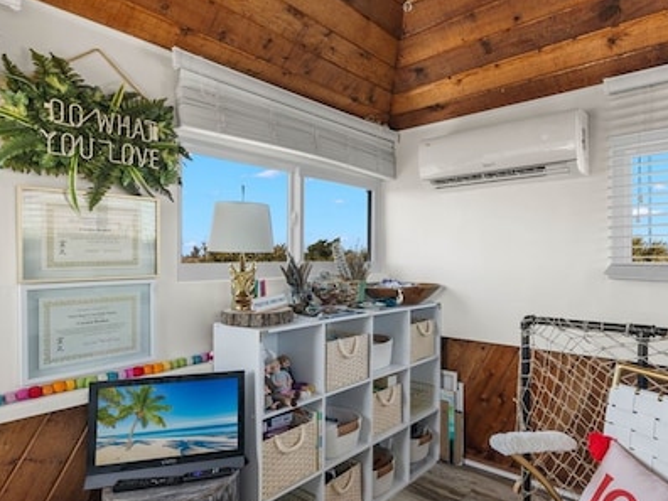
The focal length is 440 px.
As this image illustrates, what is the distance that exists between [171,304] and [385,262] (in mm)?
1514

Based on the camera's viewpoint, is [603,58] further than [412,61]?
No

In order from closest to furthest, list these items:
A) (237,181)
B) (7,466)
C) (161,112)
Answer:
(7,466) → (161,112) → (237,181)

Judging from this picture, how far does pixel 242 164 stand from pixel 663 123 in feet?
6.74

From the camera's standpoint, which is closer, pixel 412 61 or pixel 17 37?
pixel 17 37

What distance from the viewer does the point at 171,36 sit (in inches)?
77.8

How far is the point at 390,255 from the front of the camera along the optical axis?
10.0 feet

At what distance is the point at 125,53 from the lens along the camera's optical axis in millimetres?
1931

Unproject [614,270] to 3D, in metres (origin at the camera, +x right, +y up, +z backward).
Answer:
(1.41, -0.10, -2.04)

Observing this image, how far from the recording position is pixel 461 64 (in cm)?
243

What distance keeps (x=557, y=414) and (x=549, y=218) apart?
1075 millimetres

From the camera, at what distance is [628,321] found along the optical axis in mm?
2024

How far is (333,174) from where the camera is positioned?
2809 millimetres

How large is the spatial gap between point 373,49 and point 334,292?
1.35m

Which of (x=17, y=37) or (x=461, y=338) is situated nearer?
(x=17, y=37)

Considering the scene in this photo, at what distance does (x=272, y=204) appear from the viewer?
252cm

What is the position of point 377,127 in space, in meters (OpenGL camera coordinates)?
(0.30, 0.79, -2.87)

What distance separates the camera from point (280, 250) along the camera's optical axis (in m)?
2.56

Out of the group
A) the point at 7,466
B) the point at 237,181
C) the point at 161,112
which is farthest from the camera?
the point at 237,181

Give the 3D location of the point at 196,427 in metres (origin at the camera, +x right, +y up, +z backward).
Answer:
(-0.51, -0.68, -1.75)

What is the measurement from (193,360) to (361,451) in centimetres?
94

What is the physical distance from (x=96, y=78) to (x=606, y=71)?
2266 millimetres

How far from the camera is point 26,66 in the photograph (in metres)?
1.71
